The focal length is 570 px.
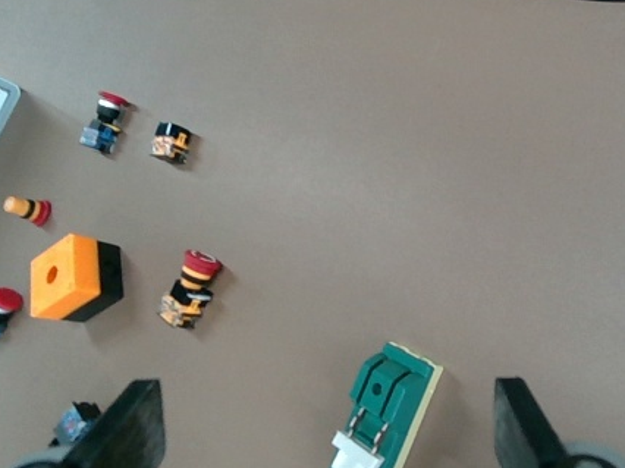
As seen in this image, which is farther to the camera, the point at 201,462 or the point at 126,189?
the point at 126,189

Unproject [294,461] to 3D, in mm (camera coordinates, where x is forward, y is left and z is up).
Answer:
(502, 14, -193)

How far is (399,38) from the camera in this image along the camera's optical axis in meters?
0.545

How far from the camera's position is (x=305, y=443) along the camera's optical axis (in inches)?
19.65

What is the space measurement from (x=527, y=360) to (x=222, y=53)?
0.510 meters

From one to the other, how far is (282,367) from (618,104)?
1.188 ft

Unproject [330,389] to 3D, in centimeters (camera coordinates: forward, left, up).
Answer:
(49.6, -1.7, -13.2)

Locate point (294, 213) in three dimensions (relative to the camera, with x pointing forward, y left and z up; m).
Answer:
(0.570, 0.017, 0.021)

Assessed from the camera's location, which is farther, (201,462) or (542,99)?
(201,462)

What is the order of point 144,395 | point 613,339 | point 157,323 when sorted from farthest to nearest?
1. point 157,323
2. point 613,339
3. point 144,395

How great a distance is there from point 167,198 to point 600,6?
1.649 feet

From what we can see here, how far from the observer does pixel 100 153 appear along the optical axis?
80.3 centimetres

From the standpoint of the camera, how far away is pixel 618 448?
0.359 m

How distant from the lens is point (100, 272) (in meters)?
0.680

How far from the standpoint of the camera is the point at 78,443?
12.5 centimetres

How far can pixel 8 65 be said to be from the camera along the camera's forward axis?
106.2 cm

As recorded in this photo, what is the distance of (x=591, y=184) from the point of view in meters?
0.405

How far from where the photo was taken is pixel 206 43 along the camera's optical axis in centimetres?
72.9

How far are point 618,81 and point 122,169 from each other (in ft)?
1.964

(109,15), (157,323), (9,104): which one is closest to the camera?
(157,323)

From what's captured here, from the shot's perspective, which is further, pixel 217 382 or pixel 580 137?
pixel 217 382

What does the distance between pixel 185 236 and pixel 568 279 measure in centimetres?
41.7

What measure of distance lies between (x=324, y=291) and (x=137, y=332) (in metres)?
0.255
